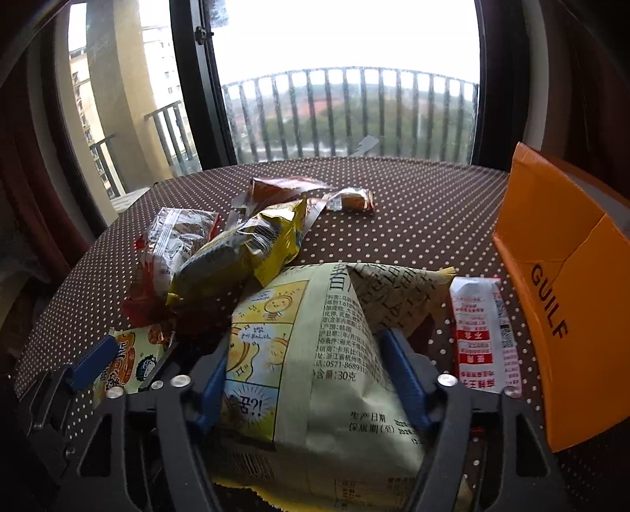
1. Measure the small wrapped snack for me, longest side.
Approximately 2.3 inches
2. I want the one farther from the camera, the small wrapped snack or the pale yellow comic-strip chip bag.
The small wrapped snack
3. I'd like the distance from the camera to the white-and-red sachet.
Approximately 5.4 inches
